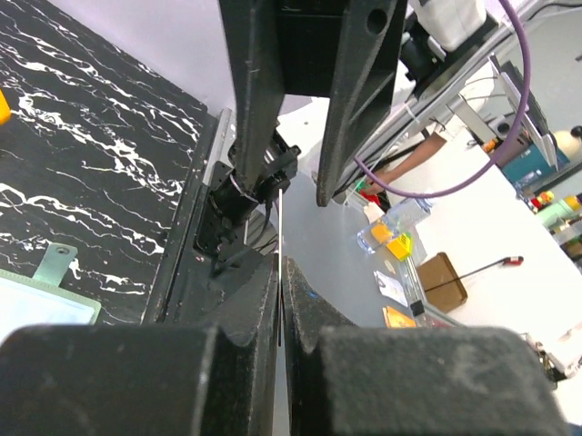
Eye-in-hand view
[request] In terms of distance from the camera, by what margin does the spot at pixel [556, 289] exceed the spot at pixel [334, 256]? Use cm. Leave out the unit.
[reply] 132.3
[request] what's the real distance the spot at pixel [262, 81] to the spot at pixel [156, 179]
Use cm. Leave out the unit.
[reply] 35.5
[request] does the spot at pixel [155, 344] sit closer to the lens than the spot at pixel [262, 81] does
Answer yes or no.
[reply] Yes
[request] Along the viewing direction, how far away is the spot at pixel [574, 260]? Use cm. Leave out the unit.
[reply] 203.8
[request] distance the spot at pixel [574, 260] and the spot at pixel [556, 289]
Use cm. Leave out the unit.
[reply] 21.5
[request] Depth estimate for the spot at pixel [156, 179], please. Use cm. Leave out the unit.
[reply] 48.6
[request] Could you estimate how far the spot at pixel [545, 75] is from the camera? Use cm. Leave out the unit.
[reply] 258.5
